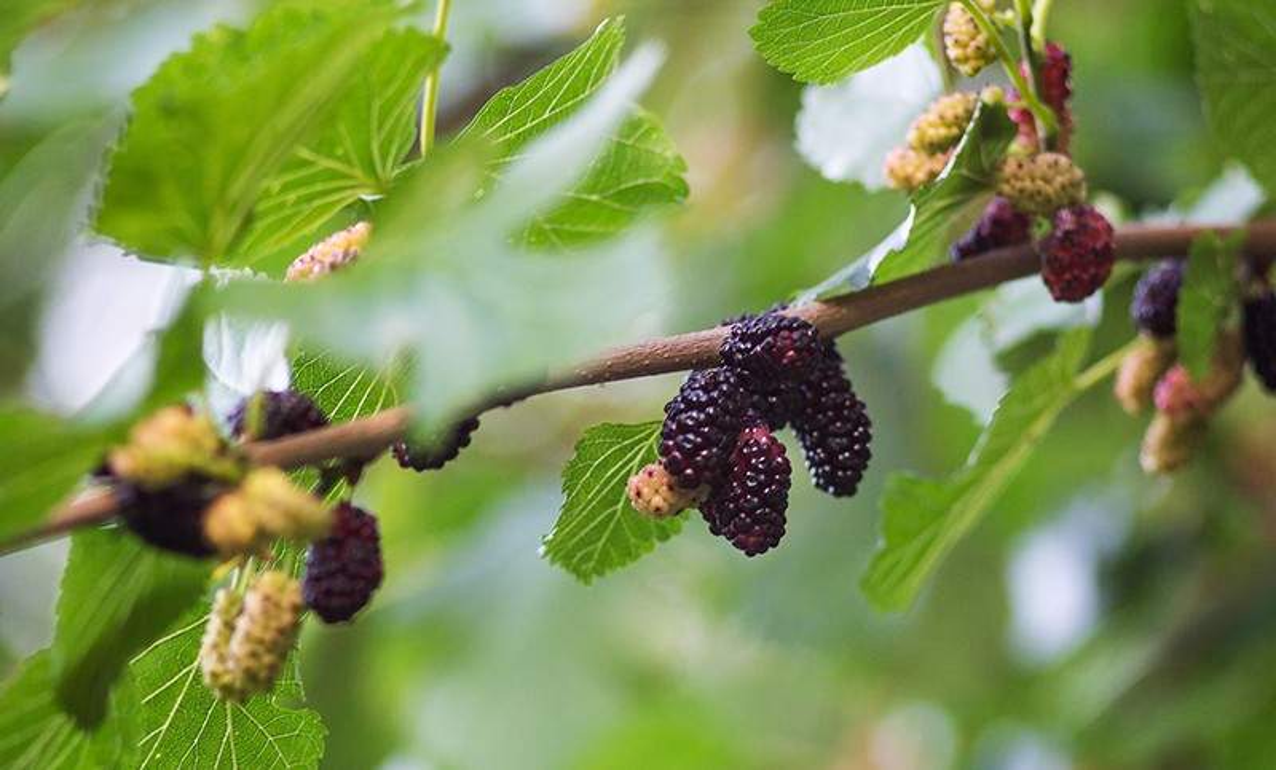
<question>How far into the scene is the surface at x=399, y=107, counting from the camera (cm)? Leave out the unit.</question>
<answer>33.5</answer>
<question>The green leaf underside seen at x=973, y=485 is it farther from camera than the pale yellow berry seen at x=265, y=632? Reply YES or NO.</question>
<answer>YES</answer>
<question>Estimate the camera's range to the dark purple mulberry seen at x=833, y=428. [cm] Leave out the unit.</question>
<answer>35.9</answer>
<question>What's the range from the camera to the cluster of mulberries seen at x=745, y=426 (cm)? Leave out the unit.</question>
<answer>34.6</answer>
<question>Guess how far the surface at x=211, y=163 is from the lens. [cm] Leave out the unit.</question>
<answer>29.8</answer>
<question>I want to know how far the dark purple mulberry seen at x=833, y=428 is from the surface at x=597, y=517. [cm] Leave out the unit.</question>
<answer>4.2</answer>
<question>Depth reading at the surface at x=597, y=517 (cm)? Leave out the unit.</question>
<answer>37.9</answer>
